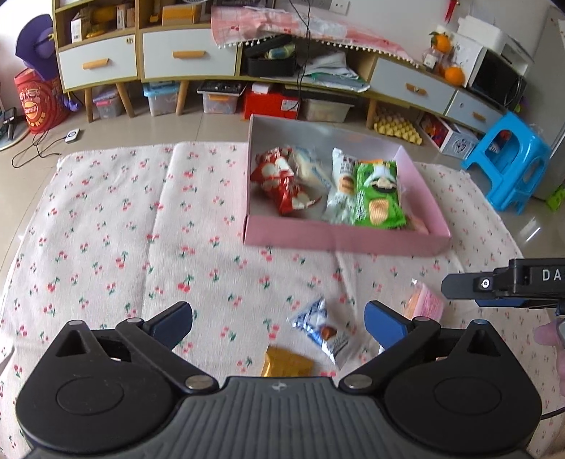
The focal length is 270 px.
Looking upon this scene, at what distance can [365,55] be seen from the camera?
927 millimetres

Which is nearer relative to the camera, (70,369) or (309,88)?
(70,369)

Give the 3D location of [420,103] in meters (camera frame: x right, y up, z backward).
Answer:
(0.651, 0.601, -1.049)

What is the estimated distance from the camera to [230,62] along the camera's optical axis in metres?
0.851

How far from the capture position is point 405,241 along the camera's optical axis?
0.922 feet

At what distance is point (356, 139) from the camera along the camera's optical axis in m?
0.393

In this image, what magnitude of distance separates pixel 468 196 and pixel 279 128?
14.67 inches

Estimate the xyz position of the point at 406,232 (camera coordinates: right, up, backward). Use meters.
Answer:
(0.134, -0.002, -0.268)

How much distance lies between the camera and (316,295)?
25.0 cm

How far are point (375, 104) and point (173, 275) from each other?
117.3cm

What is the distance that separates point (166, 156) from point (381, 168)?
0.934ft

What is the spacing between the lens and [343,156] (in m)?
0.358

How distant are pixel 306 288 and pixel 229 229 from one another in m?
0.101

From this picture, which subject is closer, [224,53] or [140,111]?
[224,53]

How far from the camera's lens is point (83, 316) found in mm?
189

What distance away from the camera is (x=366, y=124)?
3.884 feet

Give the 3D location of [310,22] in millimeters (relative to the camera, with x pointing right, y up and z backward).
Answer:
(110, 795, -799)

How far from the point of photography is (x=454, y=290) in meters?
0.158

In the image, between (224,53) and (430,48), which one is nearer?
(224,53)

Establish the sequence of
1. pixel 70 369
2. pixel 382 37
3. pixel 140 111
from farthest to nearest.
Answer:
1. pixel 140 111
2. pixel 382 37
3. pixel 70 369

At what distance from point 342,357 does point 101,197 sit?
324 mm

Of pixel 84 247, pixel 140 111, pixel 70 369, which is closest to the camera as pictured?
pixel 70 369

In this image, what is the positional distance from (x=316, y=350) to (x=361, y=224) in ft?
0.458
